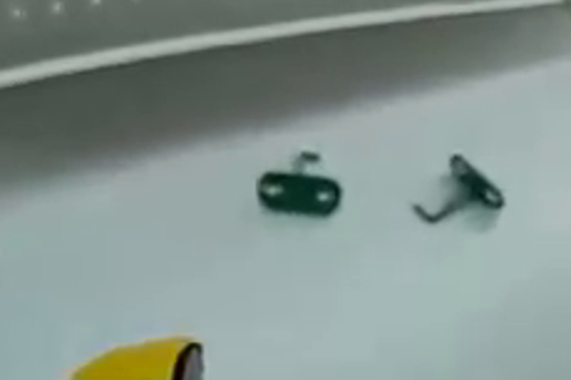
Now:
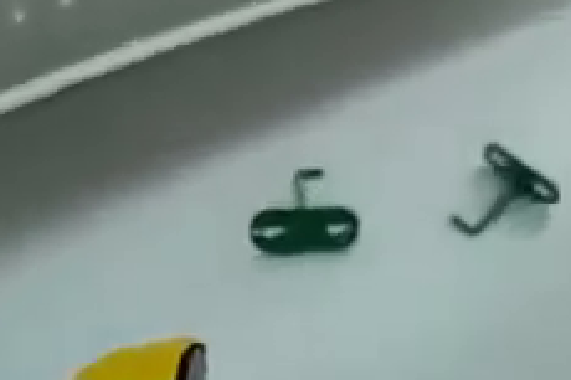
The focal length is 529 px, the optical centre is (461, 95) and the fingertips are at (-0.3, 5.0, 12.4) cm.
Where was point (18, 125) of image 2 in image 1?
[79, 85]
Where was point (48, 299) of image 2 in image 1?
[82, 222]
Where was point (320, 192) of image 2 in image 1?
[314, 170]
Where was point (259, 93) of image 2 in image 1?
[276, 91]
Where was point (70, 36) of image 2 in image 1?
[129, 22]
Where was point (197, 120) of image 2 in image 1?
[224, 104]
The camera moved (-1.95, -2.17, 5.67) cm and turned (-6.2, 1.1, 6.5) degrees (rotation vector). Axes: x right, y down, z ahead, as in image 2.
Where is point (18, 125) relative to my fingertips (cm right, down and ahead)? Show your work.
In image 1: (79, 85)
Lens distortion: noticeable, but triangulation still works here
Corrected for the turn = (79, 85) rotated by (6.2, -1.1, -6.5) degrees = (60, 72)
Parallax in y = 72 - 125 = -53 px
Pixels from centre = 72 - 95 = -23 px
Depth = (focal length * move down - pixels from centre * move ahead) / parallax = (529 * (-2.17) - (-23) * 5.67) / (-53) = (-1147.93 - (-130.41)) / (-53) = -1017.52 / (-53) = 19.2 cm
Right of the camera ~ -21.8 cm
Down from the camera ~ 1.5 cm
Offset = (right, down, depth) - fingertips = (-21.8, 1.5, 19.2) - (-0.3, 5.0, 12.4) = (-21.5, -3.5, 6.8) cm
Between the fingers? no
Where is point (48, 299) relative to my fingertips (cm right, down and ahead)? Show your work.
In image 1: (82, 222)
Lens distortion: too large to triangulate
Estimated depth ~ 14.7 cm
Right of the camera ~ -16.0 cm
Down from the camera ~ 7.9 cm
Offset = (right, down, depth) - fingertips = (-16.0, 7.9, 14.7) - (-0.3, 5.0, 12.4) = (-15.7, 2.9, 2.3) cm
Between the fingers? no
